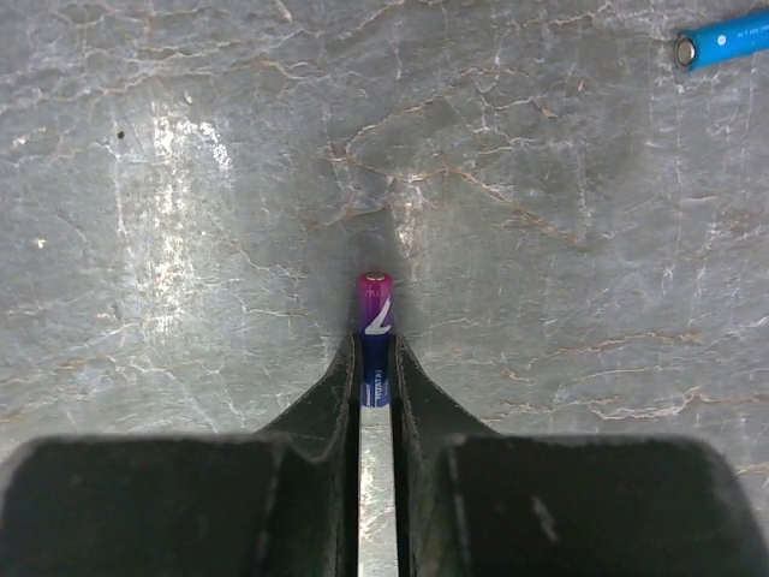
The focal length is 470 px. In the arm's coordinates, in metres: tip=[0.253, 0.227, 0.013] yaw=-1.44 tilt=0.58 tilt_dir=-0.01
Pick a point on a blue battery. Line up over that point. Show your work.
Blue battery: at (719, 42)
Spot straight below the gripper: (375, 346)
Gap right in the image ≈ 0.091 m
Gap up in the image ≈ 0.088 m
Image right, in the arm's axes = (cos(yaw), sin(yaw)) = (cos(-1.44), sin(-1.44)) = (0.130, -0.991)
Image up, in the arm's axes = (-sin(yaw), cos(yaw)) = (0.991, 0.130)
Move = gap right · image right + gap up · image up = 0.091 · (0.130, -0.991) + 0.088 · (0.991, 0.130) = (0.099, -0.079) m
Target = tip + move = (0.253, 0.227) + (0.099, -0.079) = (0.352, 0.148) m
Distance to move = √(0.099² + (-0.079)²) = 0.127 m
Lined up already (within 0.02 m)? 0.127 ≥ 0.02, so no
